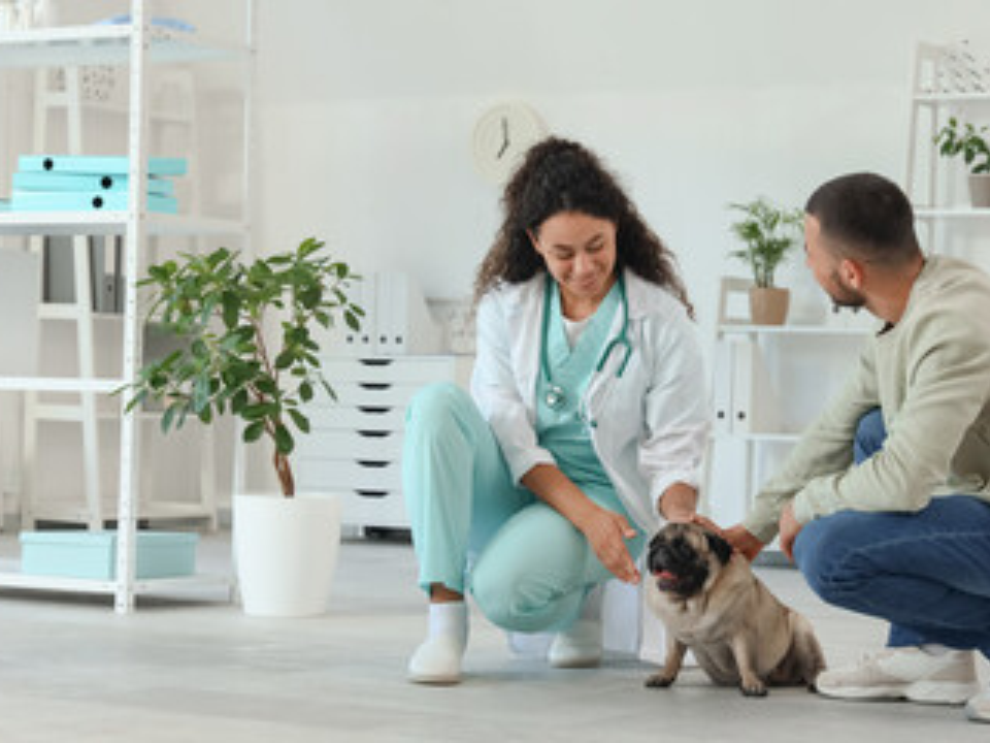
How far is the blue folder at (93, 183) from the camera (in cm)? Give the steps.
Edges: (12, 180), (174, 186)
Real size ≈ 37.1 cm
Size in pixels = √((174 - 12)² + (186 - 180)²) = 162 px
Focal length ≈ 2010 px
Distance from the camera = focal length · real size / size in pixels = 2010 · 37.1 / 162 = 460.3 cm
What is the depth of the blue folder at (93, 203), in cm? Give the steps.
Edges: (10, 200), (178, 203)
Real size ≈ 38.3 cm
Size in pixels = √((178 - 10)² + (203 - 200)²) = 168 px
Distance from the camera = focal length · real size / size in pixels = 2010 · 38.3 / 168 = 458.2 cm
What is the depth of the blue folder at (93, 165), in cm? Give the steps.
Edges: (17, 162), (187, 167)
Real size ≈ 38.9 cm
Size in pixels = √((187 - 17)² + (167 - 162)²) = 170 px
Distance from the camera = focal length · real size / size in pixels = 2010 · 38.9 / 170 = 459.9 cm
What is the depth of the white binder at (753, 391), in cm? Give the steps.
Edges: (750, 337), (755, 434)
Real size ≈ 31.3 cm
Size in pixels = √((755 - 750)² + (434 - 337)²) = 97 px
Distance from the camera = focal length · real size / size in pixels = 2010 · 31.3 / 97 = 648.6 cm
